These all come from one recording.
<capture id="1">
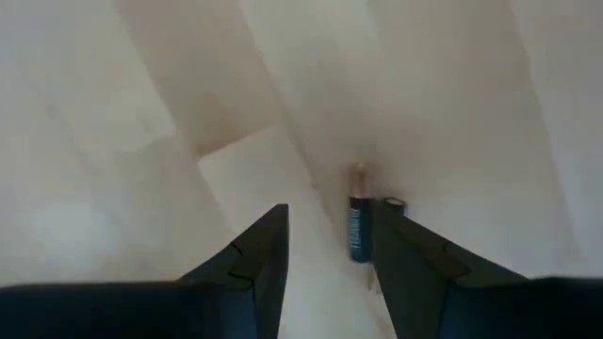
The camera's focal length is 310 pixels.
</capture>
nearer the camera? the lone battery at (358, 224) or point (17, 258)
lone battery at (358, 224)
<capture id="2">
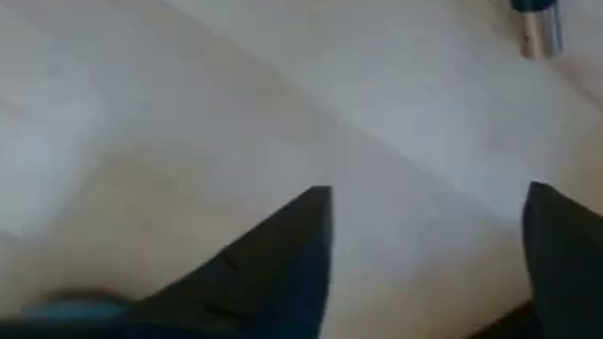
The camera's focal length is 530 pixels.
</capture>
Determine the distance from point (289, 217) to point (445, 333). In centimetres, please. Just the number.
18.2
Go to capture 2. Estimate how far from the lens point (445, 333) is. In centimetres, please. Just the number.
24.2
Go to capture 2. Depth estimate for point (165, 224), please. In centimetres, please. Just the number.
19.2
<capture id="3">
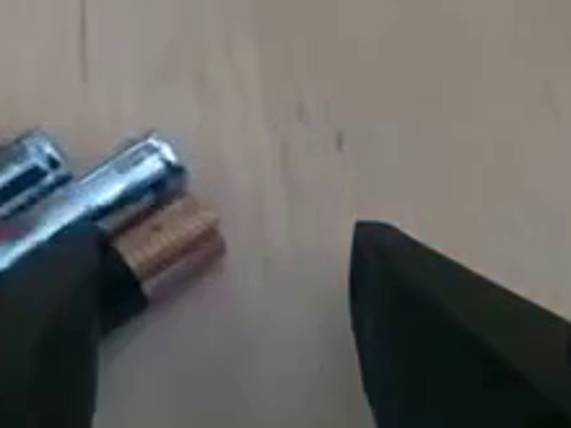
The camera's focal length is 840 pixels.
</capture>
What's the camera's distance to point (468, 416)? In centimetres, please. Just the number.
8.1
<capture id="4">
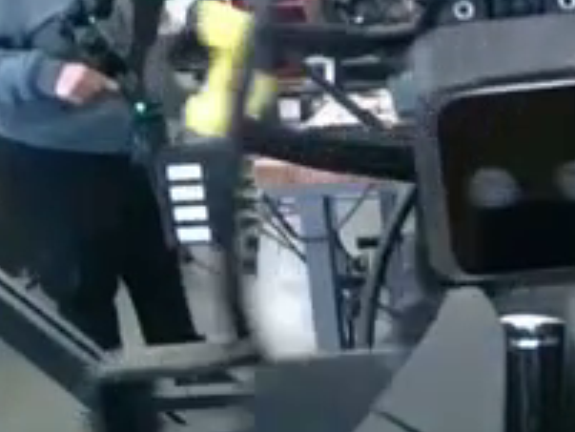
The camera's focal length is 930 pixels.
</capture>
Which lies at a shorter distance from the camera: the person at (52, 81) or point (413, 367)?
point (413, 367)
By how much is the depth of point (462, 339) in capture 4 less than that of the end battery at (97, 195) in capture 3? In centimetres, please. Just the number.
2.6
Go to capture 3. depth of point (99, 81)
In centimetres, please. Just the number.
13.0
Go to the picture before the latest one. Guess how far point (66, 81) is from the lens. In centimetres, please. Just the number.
13.0
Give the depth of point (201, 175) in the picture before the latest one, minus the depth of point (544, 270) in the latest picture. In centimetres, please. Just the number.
-5.5
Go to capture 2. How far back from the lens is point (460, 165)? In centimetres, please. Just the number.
16.9
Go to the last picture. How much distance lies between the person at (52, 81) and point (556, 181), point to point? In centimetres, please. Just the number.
168.3
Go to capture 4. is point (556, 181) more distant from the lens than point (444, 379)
Yes
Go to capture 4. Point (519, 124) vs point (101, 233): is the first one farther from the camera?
No
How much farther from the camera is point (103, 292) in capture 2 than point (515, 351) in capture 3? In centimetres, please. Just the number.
14.3
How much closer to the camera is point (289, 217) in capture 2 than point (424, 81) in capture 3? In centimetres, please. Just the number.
4.8
